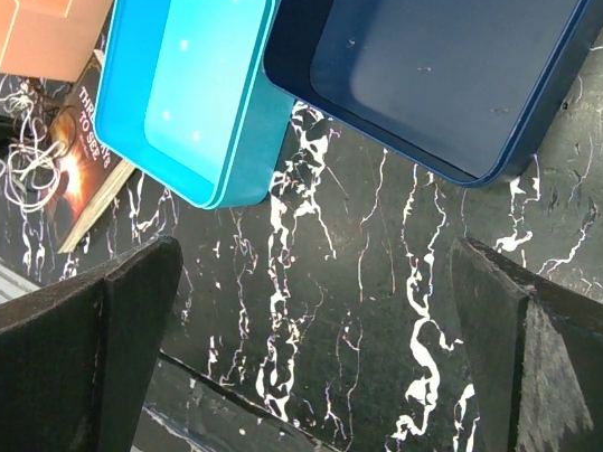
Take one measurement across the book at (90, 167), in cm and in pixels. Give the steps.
Physical size: about 21.0 cm
Edges: (87, 232), (97, 51)
Apparent size = sqrt((97 - 87)^2 + (232 - 51)^2) = 181 px
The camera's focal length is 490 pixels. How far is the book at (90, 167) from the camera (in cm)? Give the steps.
Distance from the camera = focal length * physical size / apparent size = 490 * 21.0 / 181 = 56.9 cm
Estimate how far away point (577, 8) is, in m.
0.228
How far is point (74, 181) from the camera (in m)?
0.574
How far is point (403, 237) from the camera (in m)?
0.348
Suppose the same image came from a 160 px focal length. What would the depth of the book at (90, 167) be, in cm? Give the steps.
Distance from the camera = focal length * physical size / apparent size = 160 * 21.0 / 181 = 18.6 cm
